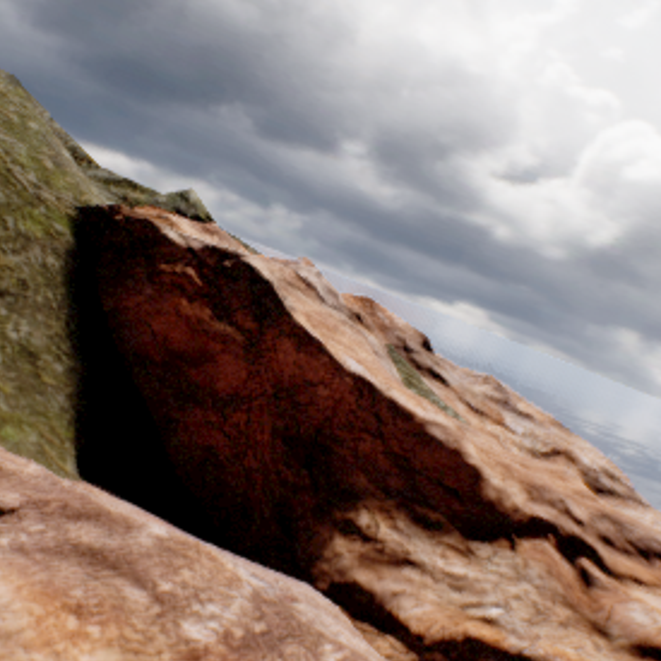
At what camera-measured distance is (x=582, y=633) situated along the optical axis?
1210 inches

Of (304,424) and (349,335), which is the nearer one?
(304,424)

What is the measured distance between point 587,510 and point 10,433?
25829 mm

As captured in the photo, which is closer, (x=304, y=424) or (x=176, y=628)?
(x=176, y=628)

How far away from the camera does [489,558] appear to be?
105 ft

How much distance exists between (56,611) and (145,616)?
1869 mm

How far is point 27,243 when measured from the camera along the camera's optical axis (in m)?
32.8

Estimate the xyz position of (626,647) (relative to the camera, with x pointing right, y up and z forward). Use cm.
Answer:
(1109, -1211, 3074)

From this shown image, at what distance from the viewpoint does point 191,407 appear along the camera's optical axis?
32.5 meters

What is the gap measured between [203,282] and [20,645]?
71.0 feet

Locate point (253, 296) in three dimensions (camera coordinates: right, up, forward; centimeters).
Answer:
(-353, 147, 3364)

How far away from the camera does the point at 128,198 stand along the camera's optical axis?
54.7 meters

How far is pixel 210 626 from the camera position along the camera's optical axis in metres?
16.7

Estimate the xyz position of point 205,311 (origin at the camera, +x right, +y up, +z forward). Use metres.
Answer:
(-5.74, 0.85, 34.04)

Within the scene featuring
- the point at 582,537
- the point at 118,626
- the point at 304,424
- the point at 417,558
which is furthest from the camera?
the point at 582,537

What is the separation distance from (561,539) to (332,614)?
13066 millimetres

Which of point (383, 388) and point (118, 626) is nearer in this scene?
point (118, 626)

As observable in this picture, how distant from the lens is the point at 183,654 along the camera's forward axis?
1573 cm

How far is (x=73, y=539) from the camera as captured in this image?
18.0 metres

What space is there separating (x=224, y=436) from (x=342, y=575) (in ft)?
23.8

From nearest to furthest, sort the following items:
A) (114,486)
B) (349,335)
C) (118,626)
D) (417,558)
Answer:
(118,626)
(114,486)
(417,558)
(349,335)

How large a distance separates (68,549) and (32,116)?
29.7 m

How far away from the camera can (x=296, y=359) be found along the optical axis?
3221cm
